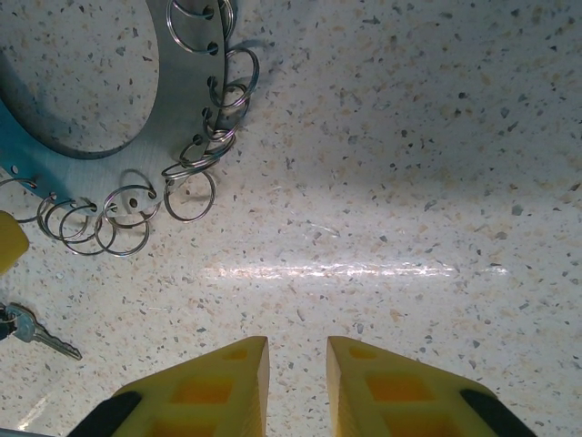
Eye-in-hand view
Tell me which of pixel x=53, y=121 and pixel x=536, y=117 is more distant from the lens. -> Pixel x=53, y=121.
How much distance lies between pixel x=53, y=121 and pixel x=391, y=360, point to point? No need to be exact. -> About 172 mm.
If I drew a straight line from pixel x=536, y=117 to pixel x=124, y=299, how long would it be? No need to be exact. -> About 196 mm.
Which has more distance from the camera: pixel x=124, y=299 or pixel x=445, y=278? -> Pixel x=124, y=299.
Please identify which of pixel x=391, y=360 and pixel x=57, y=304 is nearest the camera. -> Pixel x=391, y=360.
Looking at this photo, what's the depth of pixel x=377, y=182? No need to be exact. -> About 132 mm.
